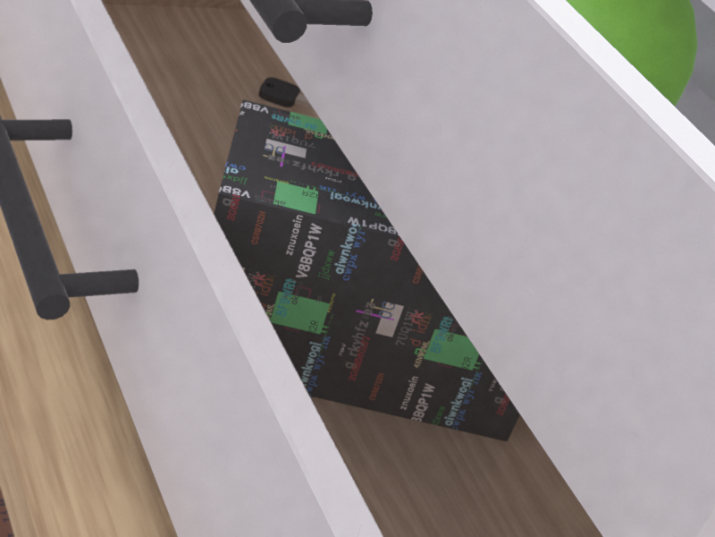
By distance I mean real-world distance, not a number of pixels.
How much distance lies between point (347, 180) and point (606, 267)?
159 millimetres

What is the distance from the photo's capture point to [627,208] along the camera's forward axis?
0.283 meters

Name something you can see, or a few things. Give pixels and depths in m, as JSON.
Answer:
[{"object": "key", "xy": [282, 93], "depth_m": 0.624}]

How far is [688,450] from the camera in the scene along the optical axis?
0.271 metres

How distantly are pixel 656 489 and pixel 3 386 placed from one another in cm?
25.3

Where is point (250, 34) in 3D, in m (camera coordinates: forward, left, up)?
(0.672, 0.058, 0.126)

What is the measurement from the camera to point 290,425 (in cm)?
32.0

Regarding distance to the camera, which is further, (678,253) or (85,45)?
(85,45)

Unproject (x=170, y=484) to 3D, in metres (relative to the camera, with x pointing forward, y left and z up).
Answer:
(0.400, 0.060, -0.069)

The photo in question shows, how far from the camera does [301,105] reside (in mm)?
626

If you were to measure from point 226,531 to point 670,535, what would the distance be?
13.6cm

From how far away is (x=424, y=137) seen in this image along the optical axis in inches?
14.15

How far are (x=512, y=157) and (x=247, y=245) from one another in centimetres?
12.8

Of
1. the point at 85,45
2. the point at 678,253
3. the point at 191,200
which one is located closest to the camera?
the point at 678,253

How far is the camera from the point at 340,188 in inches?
16.90

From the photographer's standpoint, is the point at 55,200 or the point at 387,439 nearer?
the point at 387,439

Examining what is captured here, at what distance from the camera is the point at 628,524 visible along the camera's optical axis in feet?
0.951

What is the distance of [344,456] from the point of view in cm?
44.2
